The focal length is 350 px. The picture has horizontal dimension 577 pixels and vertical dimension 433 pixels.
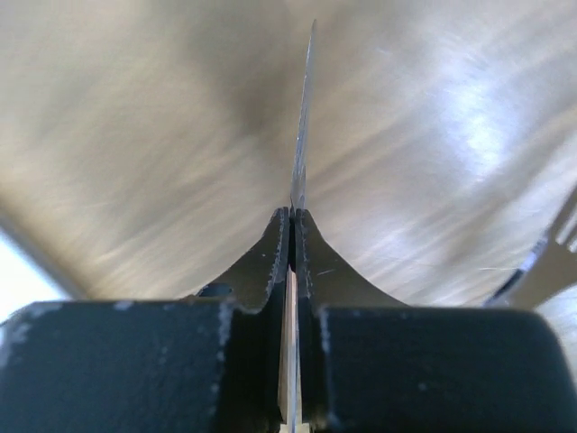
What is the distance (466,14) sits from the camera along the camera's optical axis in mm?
153

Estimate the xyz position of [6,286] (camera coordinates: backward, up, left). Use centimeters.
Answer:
(-22.7, -4.4, 18.6)

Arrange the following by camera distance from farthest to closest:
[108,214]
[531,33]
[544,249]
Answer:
[108,214], [544,249], [531,33]

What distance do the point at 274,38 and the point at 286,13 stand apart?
0.012 meters

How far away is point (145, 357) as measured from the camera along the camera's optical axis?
0.037 metres

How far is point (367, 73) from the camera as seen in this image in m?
0.166

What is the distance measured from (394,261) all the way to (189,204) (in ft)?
0.383

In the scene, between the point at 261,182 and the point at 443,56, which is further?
the point at 261,182

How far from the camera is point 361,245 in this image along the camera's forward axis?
0.188m

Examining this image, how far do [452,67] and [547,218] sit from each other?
0.087 m

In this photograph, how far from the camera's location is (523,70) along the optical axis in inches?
6.11

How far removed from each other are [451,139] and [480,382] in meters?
0.154

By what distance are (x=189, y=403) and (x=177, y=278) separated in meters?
0.187

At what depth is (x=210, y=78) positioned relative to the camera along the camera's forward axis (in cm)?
17.9

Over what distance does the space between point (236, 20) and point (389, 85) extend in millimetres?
80

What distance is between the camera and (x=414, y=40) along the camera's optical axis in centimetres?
15.9

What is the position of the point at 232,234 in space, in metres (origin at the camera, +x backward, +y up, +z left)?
(-0.199, -0.009, 0.034)

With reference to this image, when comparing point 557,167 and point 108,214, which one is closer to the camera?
point 557,167

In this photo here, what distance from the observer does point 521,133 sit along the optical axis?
162mm

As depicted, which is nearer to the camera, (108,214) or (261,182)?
(261,182)

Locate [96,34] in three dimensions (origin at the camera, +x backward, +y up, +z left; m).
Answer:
(-0.182, 0.096, 0.102)

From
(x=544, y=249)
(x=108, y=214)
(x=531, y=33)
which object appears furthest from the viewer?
(x=108, y=214)

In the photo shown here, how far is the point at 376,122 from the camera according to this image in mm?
171
